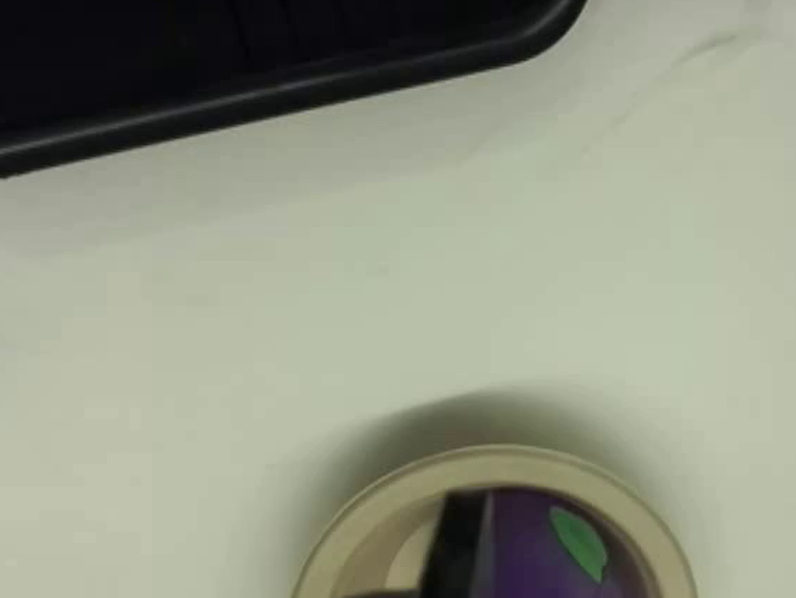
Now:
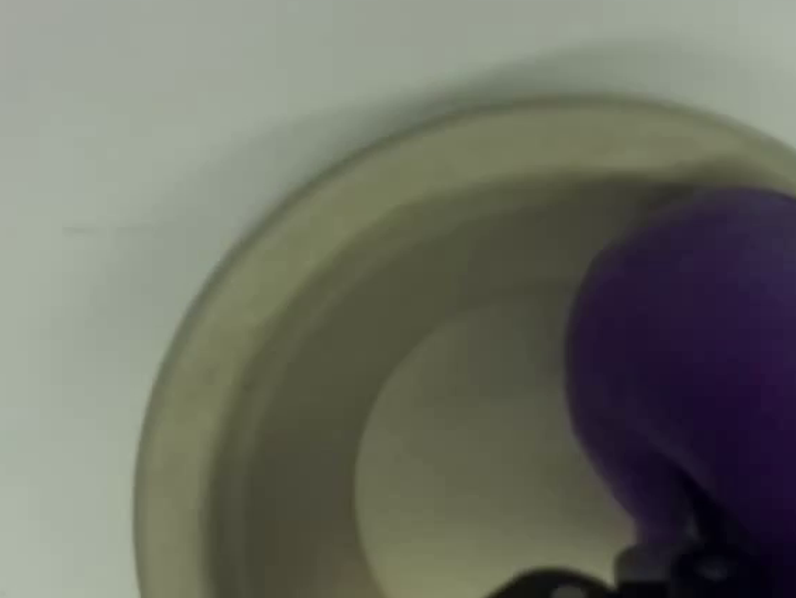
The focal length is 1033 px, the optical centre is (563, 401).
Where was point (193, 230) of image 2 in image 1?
[332, 463]
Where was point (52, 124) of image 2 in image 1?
[261, 414]
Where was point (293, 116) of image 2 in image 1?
[385, 408]
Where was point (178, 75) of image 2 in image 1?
[326, 389]
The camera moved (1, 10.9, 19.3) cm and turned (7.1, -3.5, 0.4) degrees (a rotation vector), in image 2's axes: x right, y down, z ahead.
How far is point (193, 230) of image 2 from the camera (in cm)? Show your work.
Match in image 1: (332, 463)
Lens distortion: small
Without the rotation = (332, 463) rotated by (-7.1, 3.5, -0.4) degrees = (395, 593)
Parallax in y = 593 - 230 = 363 px
Pixels from centre = 593 - 401 = 192 px
Depth = (focal length · move down - pixels from centre · move ahead) / parallax = (1033 · 10.9 - 192 · 19.3) / 363 = (11259.7 - 3705.6) / 363 = 7554.1 / 363 = 20.8 cm
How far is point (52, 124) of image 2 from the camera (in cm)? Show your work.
Match in image 1: (261, 414)
Lens distortion: small
Without the rotation = (261, 414) rotated by (-7.1, 3.5, -0.4) degrees = (327, 544)
Parallax in y = 544 - 124 = 420 px
Pixels from centre = 544 - 401 = 143 px
Depth = (focal length · move down - pixels from centre · move ahead) / parallax = (1033 · 10.9 - 143 · 19.3) / 420 = (11259.7 - 2759.9) / 420 = 8499.8 / 420 = 20.2 cm
